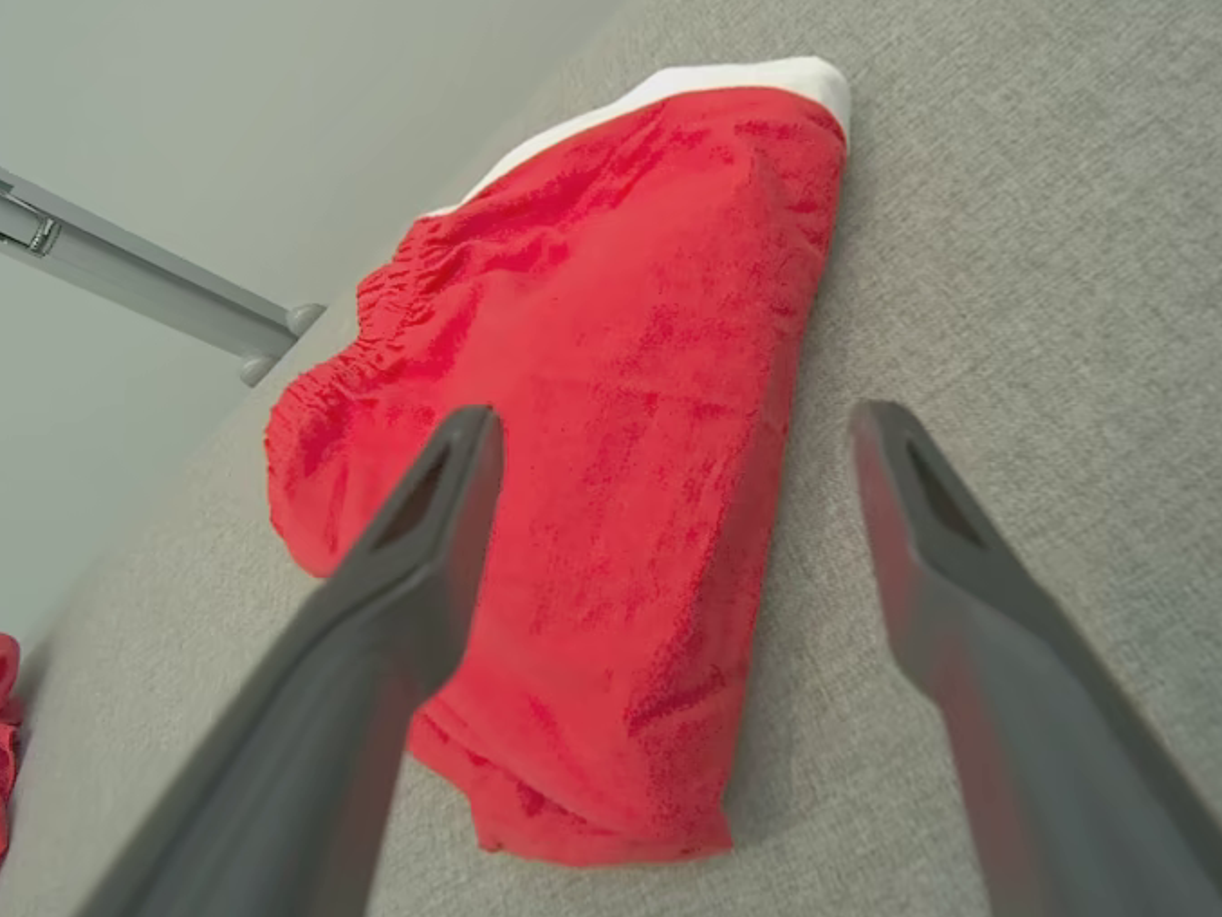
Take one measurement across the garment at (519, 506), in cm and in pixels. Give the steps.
Actual size ≈ 15.8 cm
Edge pixels: (470, 804), (585, 116)
Size in pixels = √((585 - 470)² + (804 - 116)²) = 698 px
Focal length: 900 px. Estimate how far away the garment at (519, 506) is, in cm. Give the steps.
Depth = focal length × actual size / size in pixels = 900 × 15.8 / 698 = 20.4 cm
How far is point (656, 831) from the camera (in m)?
0.144
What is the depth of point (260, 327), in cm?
77.0
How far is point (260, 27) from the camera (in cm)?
59.4
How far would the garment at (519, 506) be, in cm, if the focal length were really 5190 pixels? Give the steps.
Depth = focal length × actual size / size in pixels = 5190 × 15.8 / 698 = 117.5 cm
